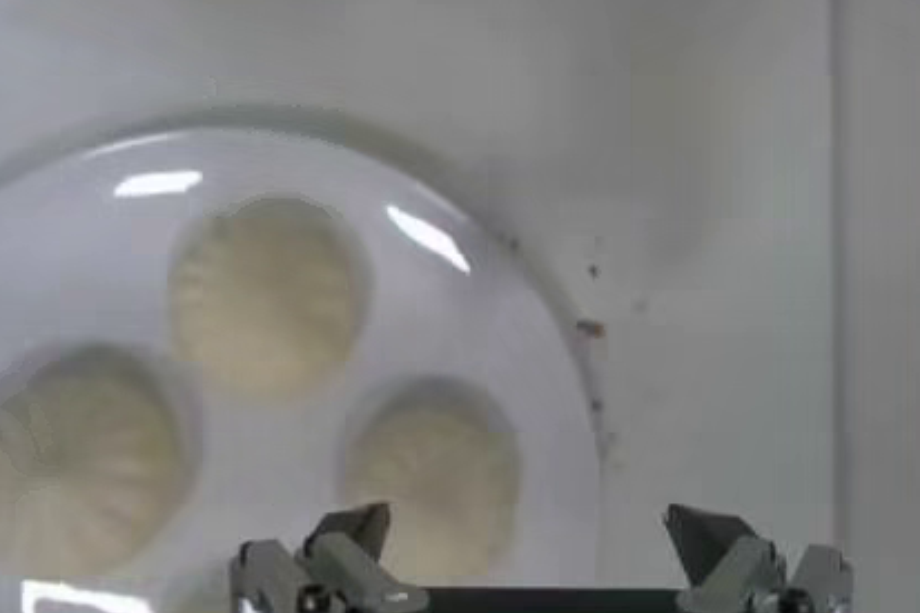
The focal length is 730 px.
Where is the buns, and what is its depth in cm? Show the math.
Pixel: (270, 290)
Endpoints: (268, 197), (268, 400)
Apparent size = 400 - 197 = 203 px
Physical size ~ 8.5 cm
Depth = focal length * physical size / apparent size = 730 * 8.5 / 203 = 30.6 cm
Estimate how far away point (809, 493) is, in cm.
37.2
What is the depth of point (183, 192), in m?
0.294
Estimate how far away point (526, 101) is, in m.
0.351
